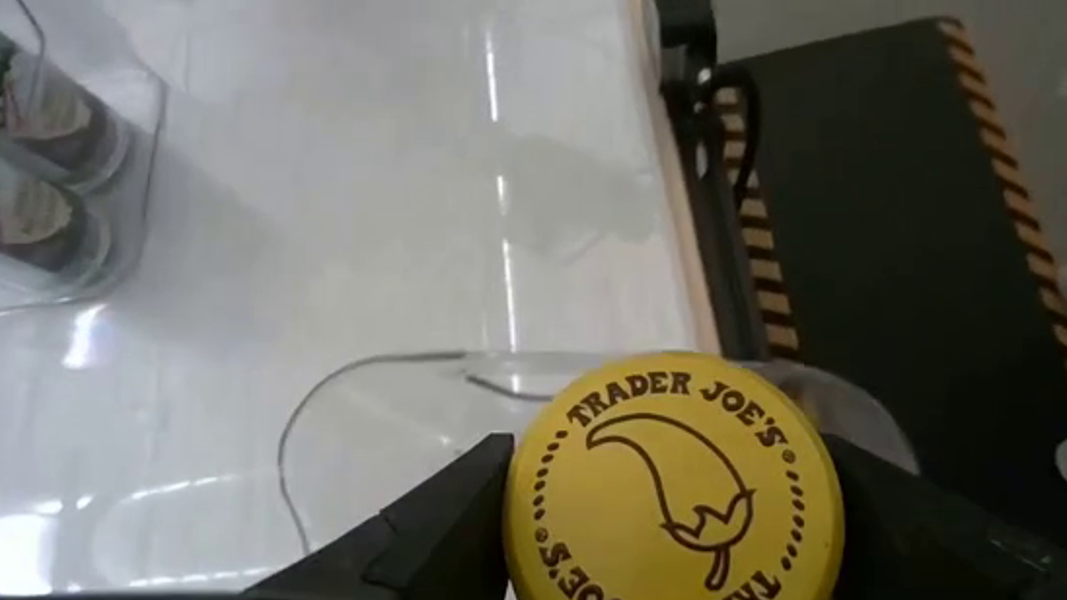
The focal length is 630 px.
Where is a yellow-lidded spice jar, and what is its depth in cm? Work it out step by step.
Position in the image: (674, 519)
Endpoints: (503, 524), (844, 524)
Size in the image = 844 - 503 = 341 px
Real size ≈ 4.5 cm
Depth = focal length × real size / size in the image = 630 × 4.5 / 341 = 8.3 cm
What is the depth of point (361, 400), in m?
0.297
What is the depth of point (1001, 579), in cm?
6.0
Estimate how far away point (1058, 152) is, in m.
1.104
